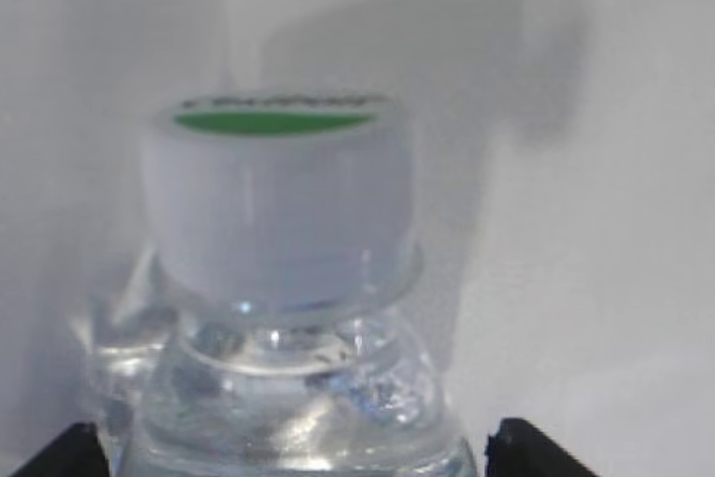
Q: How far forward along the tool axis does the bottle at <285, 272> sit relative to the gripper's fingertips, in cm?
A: Approx. 1.0 cm
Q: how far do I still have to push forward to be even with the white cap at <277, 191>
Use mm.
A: Approx. 10 mm
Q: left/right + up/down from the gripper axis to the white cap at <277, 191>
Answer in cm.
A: 0.2 cm left / 4.1 cm up
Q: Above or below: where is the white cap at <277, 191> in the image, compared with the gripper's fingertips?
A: Above
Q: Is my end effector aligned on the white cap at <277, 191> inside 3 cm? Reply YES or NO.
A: NO
